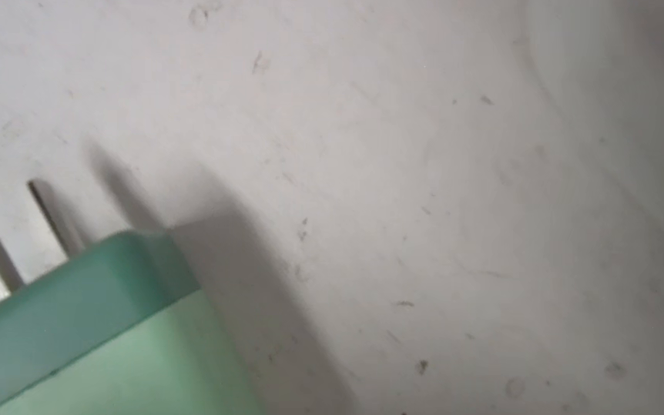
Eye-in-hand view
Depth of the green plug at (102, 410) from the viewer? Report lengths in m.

About 0.076 m

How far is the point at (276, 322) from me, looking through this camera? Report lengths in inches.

About 4.1 in

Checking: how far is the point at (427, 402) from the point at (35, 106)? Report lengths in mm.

About 96 mm

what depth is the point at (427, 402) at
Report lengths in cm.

About 10.5 cm

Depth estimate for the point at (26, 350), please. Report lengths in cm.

About 7.6 cm

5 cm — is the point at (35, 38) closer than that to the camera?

No

